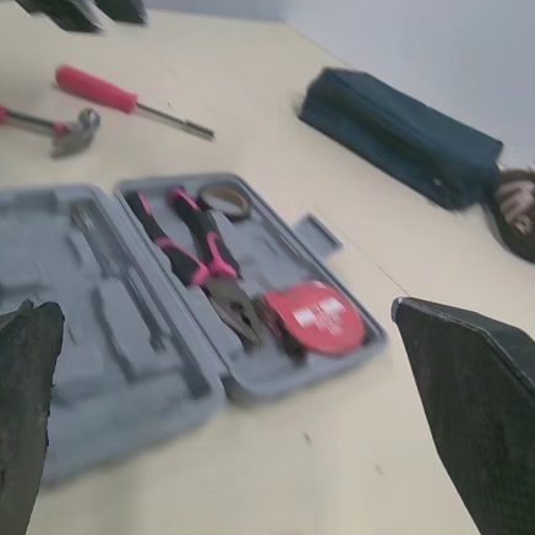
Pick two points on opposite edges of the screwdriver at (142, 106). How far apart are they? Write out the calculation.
Real size ~ 17.1 cm
Edges: (55, 73), (213, 133)
Size in pixels = sqrt((213 - 55)**2 + (133 - 73)**2) = 169 px
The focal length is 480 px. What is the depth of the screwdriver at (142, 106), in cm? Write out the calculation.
Depth = focal length * real size / size in pixels = 480 * 17.1 / 169 = 48.6 cm
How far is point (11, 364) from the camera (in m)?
0.07
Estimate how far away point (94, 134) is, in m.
0.44
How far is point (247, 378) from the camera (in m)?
0.27
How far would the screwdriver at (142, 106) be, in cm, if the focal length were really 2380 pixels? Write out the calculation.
Depth = focal length * real size / size in pixels = 2380 * 17.1 / 169 = 240.8 cm
